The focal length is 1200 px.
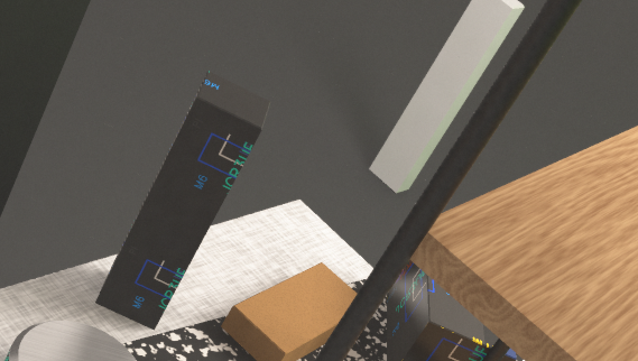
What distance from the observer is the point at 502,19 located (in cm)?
235.2

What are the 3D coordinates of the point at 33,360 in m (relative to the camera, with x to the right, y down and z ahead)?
(-0.164, 0.104, 0.686)

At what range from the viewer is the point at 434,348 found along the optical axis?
867mm

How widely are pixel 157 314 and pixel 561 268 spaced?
0.369 m

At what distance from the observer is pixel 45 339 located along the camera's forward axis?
705mm

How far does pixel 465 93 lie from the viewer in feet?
8.080

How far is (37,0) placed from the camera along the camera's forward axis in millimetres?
1103

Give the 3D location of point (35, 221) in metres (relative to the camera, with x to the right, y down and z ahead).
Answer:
(-0.458, 0.066, 1.930)

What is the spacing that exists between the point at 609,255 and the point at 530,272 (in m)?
0.063

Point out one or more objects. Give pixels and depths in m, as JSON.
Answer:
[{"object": "box", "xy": [289, 317], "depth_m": 0.856}]

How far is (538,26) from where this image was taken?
0.431m

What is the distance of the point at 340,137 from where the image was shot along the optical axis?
2655 millimetres

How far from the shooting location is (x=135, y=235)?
2.544ft

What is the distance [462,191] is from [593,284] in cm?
222.4
